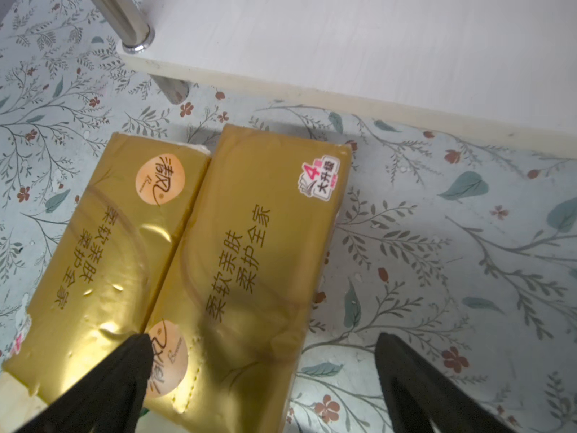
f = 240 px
Query: Determine whether the surface at (211, 302) or the surface at (491, 355) is closer to the camera.
Result: The surface at (211, 302).
Query: Determine whether the surface at (46, 106) or the surface at (285, 146) is closer to the camera.
Result: The surface at (285, 146).
Query: Determine whether the surface at (326, 162) or the surface at (261, 72) is closer to the camera.
Result: The surface at (326, 162).
Query: Give me the direct distance from the surface at (261, 72) to the surface at (326, 162).
Result: 8.6 centimetres.
Query: From this vantage point, how far off is the surface at (503, 18)?
Result: 16.0 centimetres.
